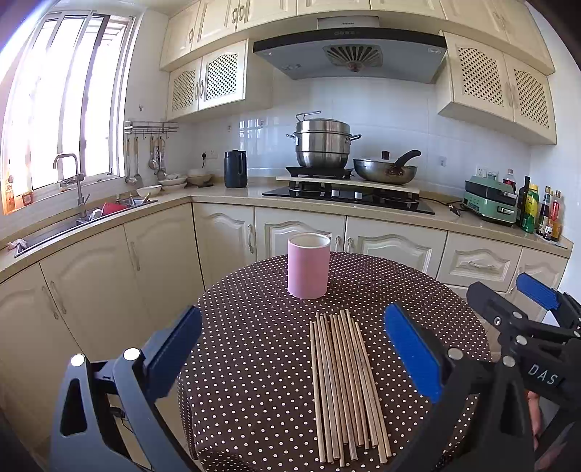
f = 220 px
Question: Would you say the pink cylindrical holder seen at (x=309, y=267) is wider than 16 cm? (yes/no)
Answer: No

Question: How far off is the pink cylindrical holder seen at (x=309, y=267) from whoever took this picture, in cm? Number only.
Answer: 41

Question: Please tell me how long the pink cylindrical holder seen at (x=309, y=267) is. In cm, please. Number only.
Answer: 14

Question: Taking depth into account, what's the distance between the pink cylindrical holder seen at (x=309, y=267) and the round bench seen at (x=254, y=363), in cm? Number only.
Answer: 20

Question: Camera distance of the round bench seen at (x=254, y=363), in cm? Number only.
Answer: 28

